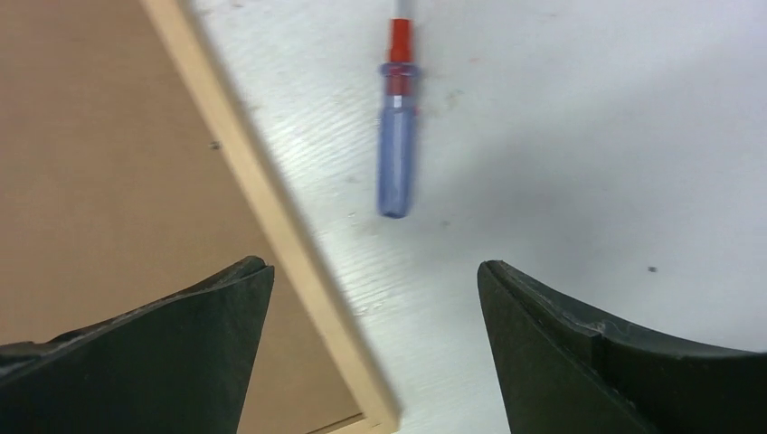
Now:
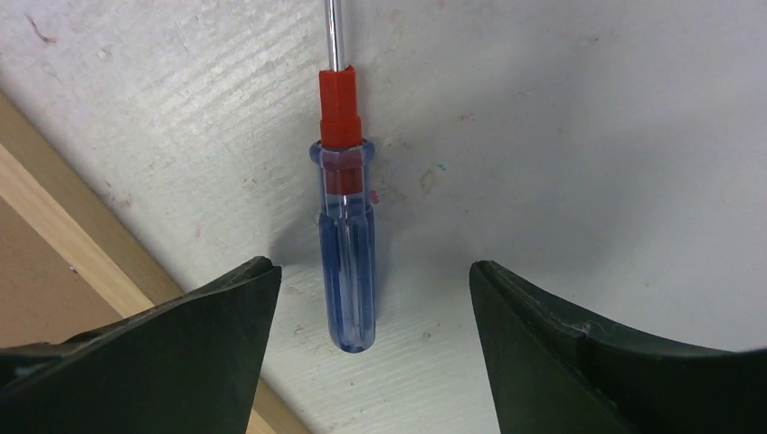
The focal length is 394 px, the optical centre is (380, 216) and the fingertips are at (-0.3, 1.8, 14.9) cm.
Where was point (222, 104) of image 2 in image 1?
[326, 45]
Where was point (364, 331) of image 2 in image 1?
[402, 199]
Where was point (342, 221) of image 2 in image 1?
[393, 112]
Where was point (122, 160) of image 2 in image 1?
[259, 79]
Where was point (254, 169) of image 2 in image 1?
[338, 88]
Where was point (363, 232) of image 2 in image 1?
[406, 123]
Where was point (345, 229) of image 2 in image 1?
[394, 118]
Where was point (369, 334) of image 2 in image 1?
[405, 203]
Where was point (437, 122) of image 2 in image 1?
[459, 61]
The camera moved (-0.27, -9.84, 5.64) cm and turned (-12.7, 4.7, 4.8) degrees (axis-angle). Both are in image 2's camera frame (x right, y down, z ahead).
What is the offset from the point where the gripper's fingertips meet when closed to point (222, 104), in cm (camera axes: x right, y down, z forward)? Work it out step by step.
Same point in image 1: (326, 45)
Lens distortion: small
Corrected for the turn = (326, 45) rotated by (12.7, -4.7, -4.8) degrees = (262, -69)
Disparity in y = -69 - 104 = -173 px
Pixels from centre = -69 - 216 = -285 px
Depth = (focal length * move down - pixels from centre * move ahead) / disparity = (394 * (-9.84) - (-285) * 5.64) / (-173) = (-3876.96 - (-1607.4)) / (-173) = -2269.56 / (-173) = 13.1 cm
Right of the camera = (x - centre x) * depth / focal length = (222 - 380) * 13.1 / 394 = -5.3 cm
Down from the camera = (y - centre y) * depth / focal length = (104 - 216) * 13.1 / 394 = -3.7 cm
Offset = (right, down, depth) - fingertips = (-5.3, -3.7, 13.1) - (-0.3, 1.8, 14.9) = (-5.0, -5.5, -1.8) cm
Between the fingers? no
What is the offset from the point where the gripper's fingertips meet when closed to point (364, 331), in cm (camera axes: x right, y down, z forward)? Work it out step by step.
Same point in image 1: (402, 199)
Lens distortion: small
Corrected for the turn = (402, 199) rotated by (12.7, -4.7, -4.8) degrees = (364, 109)
Disparity in y = 109 - 331 = -222 px
Pixels from centre = 109 - 216 = -107 px
Depth = (focal length * move down - pixels from centre * move ahead) / disparity = (394 * (-9.84) - (-107) * 5.64) / (-222) = (-3876.96 - (-603.48)) / (-222) = -3273.48 / (-222) = 14.7 cm
Right of the camera = (x - centre x) * depth / focal length = (364 - 380) * 14.7 / 394 = -0.6 cm
Down from the camera = (y - centre y) * depth / focal length = (331 - 216) * 14.7 / 394 = 4.3 cm
Offset = (right, down, depth) - fingertips = (-0.6, 4.3, 14.7) - (-0.3, 1.8, 14.9) = (-0.3, 2.5, -0.2) cm
Between the fingers? maybe
